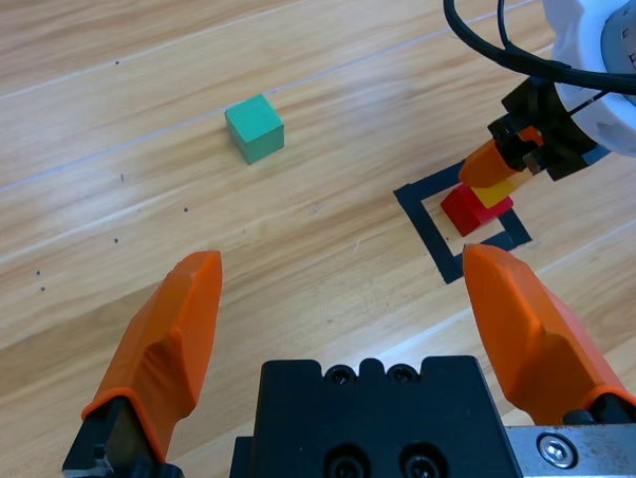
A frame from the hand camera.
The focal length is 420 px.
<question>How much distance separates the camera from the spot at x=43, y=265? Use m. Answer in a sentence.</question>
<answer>The distance between the lens and the spot at x=43, y=265 is 0.363 metres.</answer>
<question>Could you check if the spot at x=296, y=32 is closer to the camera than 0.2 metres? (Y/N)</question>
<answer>N</answer>
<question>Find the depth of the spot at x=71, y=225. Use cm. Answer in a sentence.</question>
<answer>The range from the camera to the spot at x=71, y=225 is 37.6 centimetres.</answer>
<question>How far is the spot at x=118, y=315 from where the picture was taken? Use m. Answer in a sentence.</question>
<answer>In this image, the depth of the spot at x=118, y=315 is roughly 0.354 metres.</answer>
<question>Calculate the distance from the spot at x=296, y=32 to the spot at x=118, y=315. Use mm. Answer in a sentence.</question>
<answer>The actual distance between the spot at x=296, y=32 and the spot at x=118, y=315 is close to 348 millimetres.</answer>
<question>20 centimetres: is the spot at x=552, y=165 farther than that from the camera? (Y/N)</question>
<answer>Y</answer>
